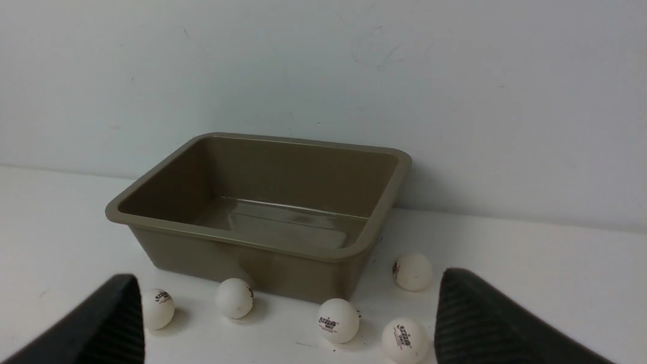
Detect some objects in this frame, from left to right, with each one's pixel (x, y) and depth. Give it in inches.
- white ping pong ball: [157, 305], 21.8 in
- white ping pong ball: [234, 298], 21.6 in
- brown plastic bin: [298, 218], 28.3 in
- white ping pong ball: [338, 321], 19.8 in
- white ping pong ball: [411, 271], 22.1 in

